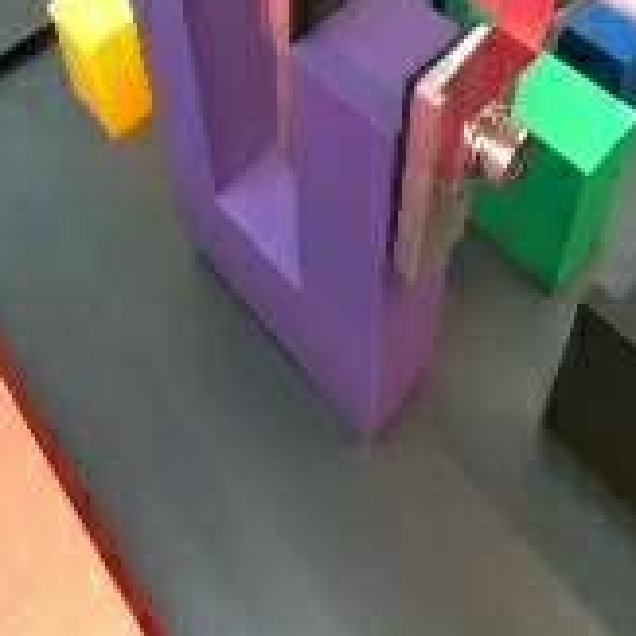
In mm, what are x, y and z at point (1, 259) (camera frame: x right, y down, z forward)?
(-128, -18, 248)

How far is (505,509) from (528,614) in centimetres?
2.4

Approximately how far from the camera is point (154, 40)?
0.649 ft

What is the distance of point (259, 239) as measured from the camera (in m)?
0.209

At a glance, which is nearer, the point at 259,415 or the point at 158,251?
the point at 259,415

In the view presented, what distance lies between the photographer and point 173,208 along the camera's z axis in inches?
10.05

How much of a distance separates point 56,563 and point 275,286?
4.06 inches

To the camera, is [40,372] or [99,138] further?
[99,138]

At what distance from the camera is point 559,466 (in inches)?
7.48

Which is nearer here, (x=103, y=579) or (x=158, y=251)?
(x=103, y=579)

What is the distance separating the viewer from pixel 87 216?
0.255 metres

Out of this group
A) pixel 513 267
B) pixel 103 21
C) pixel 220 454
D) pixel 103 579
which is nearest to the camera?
pixel 103 579

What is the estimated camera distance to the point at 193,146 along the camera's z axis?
0.702 feet

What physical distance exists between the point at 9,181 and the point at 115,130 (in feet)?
0.159

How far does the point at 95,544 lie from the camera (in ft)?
0.467

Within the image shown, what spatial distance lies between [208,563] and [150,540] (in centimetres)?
2.0

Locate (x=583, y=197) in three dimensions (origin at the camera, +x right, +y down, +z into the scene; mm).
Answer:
(84, -29, 192)

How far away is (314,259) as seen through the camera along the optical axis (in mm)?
181

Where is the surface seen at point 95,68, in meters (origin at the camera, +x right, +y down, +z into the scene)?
(-0.093, -0.078, 0.255)

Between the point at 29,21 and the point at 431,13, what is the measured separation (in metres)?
0.241

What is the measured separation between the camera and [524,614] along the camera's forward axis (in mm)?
171

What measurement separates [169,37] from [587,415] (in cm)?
15.2

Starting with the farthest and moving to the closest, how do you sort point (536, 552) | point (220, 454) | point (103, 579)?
point (220, 454) > point (536, 552) > point (103, 579)
